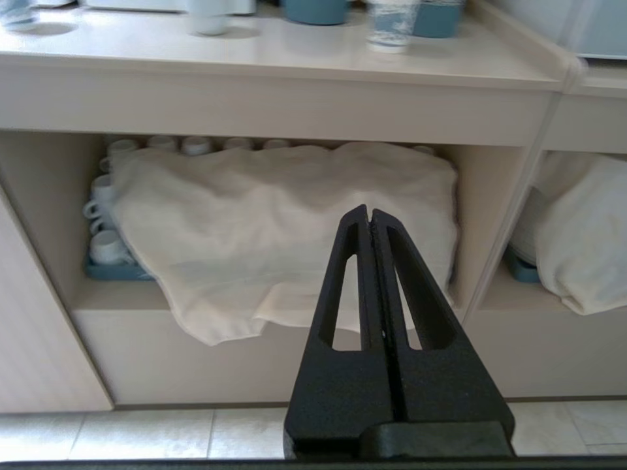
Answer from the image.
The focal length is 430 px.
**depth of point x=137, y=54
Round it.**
The depth is 0.57 m.

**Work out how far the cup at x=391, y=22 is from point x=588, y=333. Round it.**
0.83 m

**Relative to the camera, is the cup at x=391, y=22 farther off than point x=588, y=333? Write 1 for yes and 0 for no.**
0

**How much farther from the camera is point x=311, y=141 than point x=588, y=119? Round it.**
Point x=311, y=141 sits 0.36 m further back.

